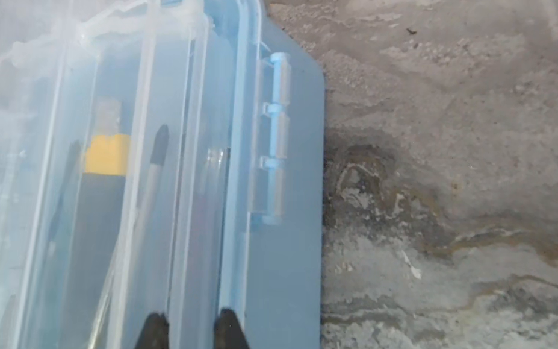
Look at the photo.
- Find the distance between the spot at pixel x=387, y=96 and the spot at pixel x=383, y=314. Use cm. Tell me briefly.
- 7.9 cm
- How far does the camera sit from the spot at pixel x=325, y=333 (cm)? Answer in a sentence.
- It's roughly 18.5 cm from the lens.
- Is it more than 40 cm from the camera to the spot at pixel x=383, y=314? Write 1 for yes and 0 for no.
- 0
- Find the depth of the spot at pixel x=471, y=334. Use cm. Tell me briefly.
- Depth: 16.2 cm.
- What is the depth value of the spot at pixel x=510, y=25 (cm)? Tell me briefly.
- Looks like 16.2 cm.
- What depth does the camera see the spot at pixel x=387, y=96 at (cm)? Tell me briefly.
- Depth: 18.1 cm.
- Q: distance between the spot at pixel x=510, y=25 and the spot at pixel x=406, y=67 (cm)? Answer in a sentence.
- I'd say 3.6 cm.
